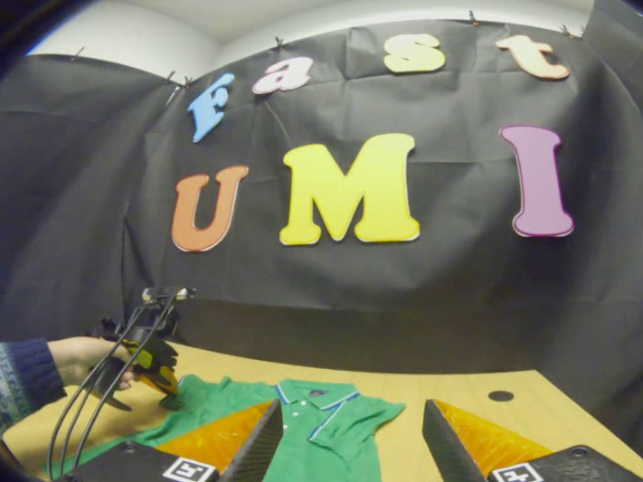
lens-to-shirt located at (x=319, y=478) distance (mm) = 241
measured distance the shirt located at (x=319, y=478) to point (x=489, y=340) (mm) = 504
lens-to-point (x=538, y=132) distance (mm) = 519
depth to point (x=557, y=222) (mm) = 472
depth of point (x=534, y=297) (mm) = 497
camera range to point (x=412, y=392) (mm) = 498
point (x=372, y=266) z-depth (mm) = 647
viewer distance to point (x=370, y=437) (mm) = 335
